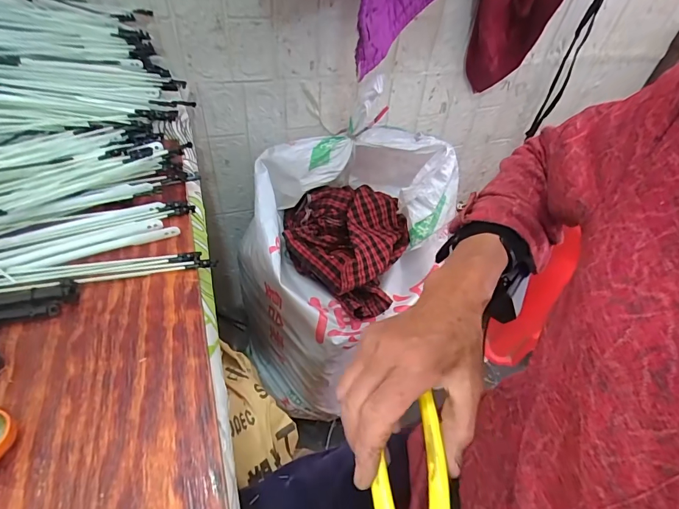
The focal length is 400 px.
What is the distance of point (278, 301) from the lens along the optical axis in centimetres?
73.6

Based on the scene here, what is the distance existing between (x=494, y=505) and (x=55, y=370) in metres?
0.345

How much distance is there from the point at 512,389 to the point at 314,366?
0.433 meters

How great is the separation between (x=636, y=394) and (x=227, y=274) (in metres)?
0.982

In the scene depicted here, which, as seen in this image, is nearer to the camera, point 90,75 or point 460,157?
point 90,75

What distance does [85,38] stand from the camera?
46.6 centimetres

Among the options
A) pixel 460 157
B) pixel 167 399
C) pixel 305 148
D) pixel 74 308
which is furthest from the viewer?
pixel 460 157

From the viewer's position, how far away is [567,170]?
0.315 meters

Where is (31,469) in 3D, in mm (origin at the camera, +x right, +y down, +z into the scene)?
(-198, 138, 255)

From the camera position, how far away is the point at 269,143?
0.807 meters

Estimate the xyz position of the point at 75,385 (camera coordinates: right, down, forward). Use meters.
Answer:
(-0.195, 0.097, 0.294)

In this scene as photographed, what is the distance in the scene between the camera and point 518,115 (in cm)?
100.1

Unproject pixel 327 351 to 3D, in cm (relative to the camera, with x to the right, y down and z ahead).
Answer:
(-2.1, 17.3, 71.2)

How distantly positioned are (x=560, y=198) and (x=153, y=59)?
0.611 m

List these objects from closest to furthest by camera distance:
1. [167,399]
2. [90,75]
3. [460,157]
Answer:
1. [167,399]
2. [90,75]
3. [460,157]

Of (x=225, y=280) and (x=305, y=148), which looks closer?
(x=305, y=148)

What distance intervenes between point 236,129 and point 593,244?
0.661 metres

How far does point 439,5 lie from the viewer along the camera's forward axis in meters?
0.731

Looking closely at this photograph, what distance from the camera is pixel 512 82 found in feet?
2.979

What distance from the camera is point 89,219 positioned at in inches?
15.34

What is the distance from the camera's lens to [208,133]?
0.742 meters

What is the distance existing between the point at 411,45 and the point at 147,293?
692 mm

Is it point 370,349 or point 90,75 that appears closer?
point 370,349
